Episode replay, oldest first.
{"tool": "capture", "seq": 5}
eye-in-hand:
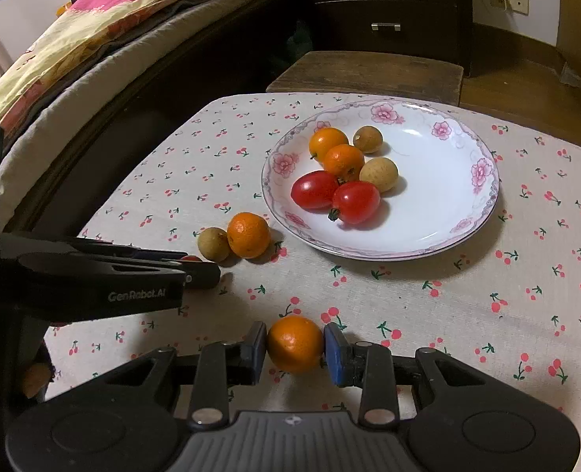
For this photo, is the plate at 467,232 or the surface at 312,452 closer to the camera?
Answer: surface at 312,452
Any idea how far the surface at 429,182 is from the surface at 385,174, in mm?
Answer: 44
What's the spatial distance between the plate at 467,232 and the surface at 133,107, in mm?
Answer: 482
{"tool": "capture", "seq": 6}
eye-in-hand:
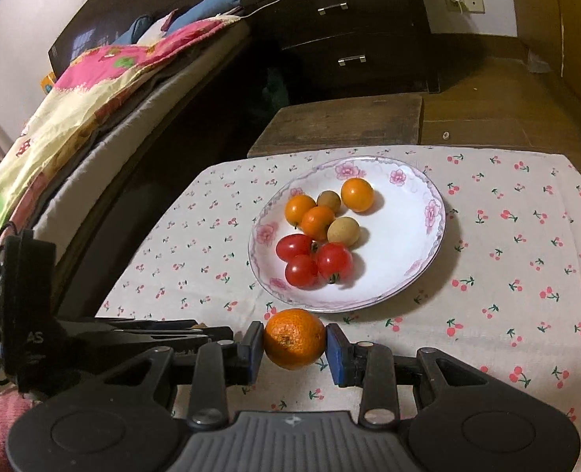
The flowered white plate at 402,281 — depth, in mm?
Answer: 201
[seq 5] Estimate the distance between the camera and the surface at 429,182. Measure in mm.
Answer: 219
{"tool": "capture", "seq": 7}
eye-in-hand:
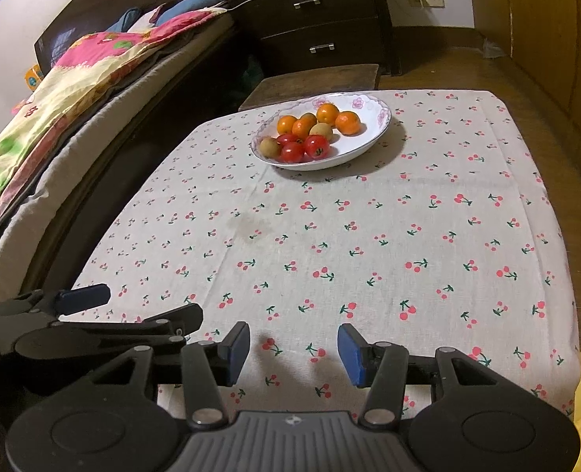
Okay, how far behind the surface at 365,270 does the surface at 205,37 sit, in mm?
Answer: 508
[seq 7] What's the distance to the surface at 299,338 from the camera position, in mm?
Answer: 222
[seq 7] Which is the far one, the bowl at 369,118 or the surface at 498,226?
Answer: bowl at 369,118
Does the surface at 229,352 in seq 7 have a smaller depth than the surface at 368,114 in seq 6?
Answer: yes
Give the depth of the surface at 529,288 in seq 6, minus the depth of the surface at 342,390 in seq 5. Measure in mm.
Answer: 24
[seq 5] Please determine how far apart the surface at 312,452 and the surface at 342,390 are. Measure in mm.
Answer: 124
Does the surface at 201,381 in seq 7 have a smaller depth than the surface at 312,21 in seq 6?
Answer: yes
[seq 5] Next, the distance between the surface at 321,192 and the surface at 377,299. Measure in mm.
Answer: 87
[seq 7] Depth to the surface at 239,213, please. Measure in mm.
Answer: 343
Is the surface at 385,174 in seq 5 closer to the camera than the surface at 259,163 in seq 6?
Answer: yes
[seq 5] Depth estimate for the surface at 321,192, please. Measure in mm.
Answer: 215
